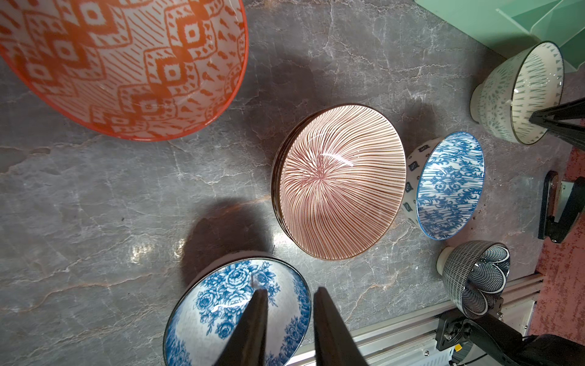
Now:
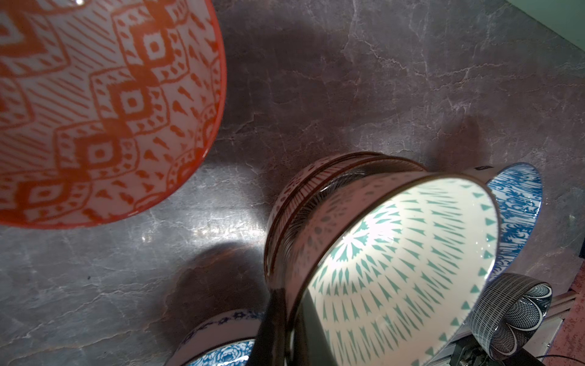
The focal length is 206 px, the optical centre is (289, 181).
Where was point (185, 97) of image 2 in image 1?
[212, 68]
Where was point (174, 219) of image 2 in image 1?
[195, 172]
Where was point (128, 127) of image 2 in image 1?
[168, 91]
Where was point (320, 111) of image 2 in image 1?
[309, 92]
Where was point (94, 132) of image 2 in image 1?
[145, 92]
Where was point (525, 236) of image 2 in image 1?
[476, 197]
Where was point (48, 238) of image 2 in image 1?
[95, 180]
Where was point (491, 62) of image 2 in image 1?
[437, 63]
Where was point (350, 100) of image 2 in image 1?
[332, 85]
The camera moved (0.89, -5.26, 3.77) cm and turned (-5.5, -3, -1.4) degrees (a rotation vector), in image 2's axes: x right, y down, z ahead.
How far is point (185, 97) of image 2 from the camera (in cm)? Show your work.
Same point in image 1: (212, 68)
Lens distortion: small, but non-square pixels can throw off triangulation
Depth by eye ≈ 11.2 cm
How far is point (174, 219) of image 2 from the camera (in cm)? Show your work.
Same point in image 1: (195, 172)
Lens distortion: small
With the camera's turn undone = (195, 172) rotated by (5.5, 3, 1.4) degrees = (207, 150)
Parallax in y = 150 - 219 = -69 px
Pixels from centre = 150 - 181 = -31 px
Depth = (focal length × move down - pixels from centre × move ahead) / parallax = (206 × (-5.26) - (-31) × 3.77) / (-69) = (-1083.56 - (-116.87)) / (-69) = -966.69 / (-69) = 14.0 cm
